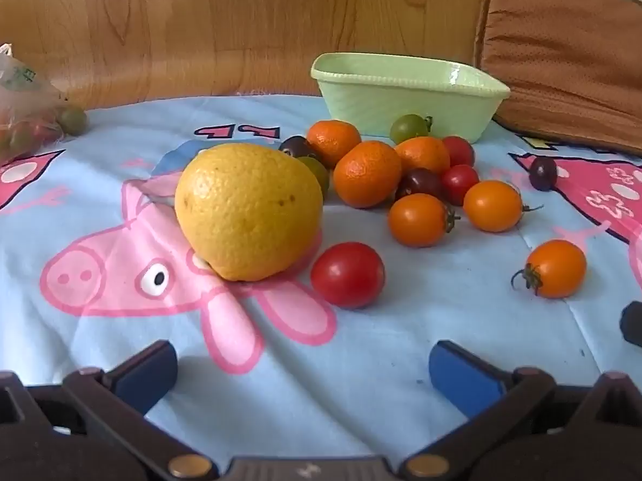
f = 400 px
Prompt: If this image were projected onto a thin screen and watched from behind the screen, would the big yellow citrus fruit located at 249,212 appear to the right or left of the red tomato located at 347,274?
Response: right

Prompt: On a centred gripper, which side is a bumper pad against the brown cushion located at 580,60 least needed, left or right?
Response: left

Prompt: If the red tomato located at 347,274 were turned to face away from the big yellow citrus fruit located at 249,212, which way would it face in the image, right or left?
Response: right

